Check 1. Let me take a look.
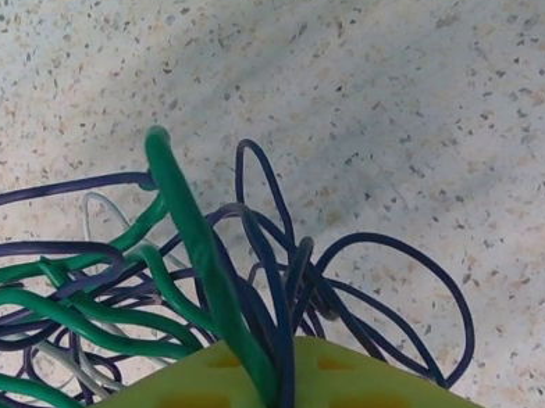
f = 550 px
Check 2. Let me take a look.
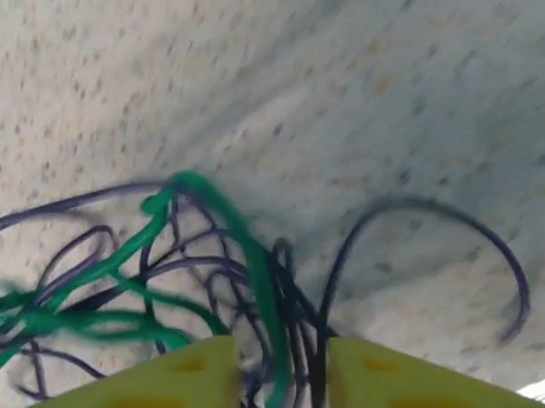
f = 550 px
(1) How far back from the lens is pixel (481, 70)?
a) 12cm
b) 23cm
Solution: a
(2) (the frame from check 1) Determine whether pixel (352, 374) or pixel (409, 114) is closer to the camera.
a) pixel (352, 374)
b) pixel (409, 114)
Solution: a
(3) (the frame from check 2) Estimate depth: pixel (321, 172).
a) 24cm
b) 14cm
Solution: b
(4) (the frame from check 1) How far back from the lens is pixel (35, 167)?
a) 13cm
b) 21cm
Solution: b
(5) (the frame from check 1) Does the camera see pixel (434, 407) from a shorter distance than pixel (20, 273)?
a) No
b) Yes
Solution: b
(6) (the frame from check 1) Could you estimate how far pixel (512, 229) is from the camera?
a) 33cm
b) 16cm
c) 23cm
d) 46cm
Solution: b
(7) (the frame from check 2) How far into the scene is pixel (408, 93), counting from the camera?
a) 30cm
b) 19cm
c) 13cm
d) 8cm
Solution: c
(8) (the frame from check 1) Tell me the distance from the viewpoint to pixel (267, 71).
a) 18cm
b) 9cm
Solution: a
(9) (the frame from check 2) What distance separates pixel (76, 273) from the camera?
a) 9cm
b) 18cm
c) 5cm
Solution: b
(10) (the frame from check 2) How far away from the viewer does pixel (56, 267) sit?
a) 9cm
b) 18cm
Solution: b
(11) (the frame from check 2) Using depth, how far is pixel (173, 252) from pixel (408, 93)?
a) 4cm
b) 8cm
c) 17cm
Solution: b
